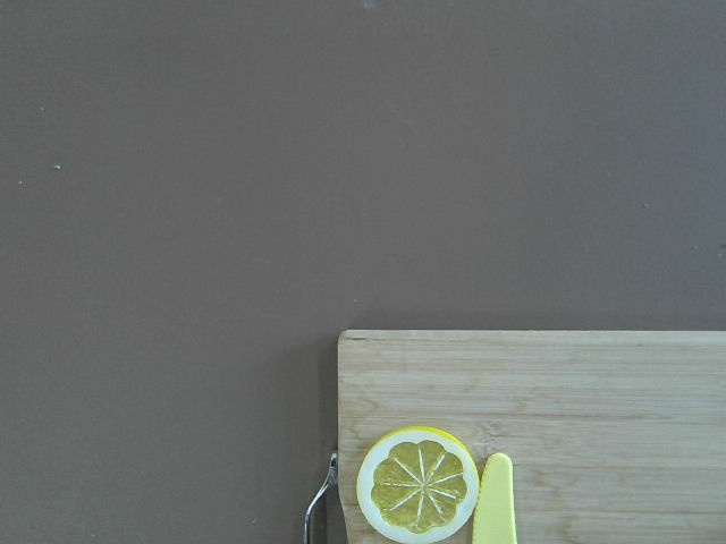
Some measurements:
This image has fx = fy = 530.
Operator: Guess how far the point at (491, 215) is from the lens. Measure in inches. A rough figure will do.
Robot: 10 inches.
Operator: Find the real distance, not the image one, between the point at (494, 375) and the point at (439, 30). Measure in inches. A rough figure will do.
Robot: 7 inches.
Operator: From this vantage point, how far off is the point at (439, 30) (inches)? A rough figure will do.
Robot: 10 inches.
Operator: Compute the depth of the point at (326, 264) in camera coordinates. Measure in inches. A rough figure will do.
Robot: 11 inches.
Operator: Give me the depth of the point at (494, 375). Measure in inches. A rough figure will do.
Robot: 10 inches.
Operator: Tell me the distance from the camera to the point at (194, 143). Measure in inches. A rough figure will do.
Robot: 11 inches.
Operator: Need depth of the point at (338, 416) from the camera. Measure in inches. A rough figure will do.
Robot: 10 inches.
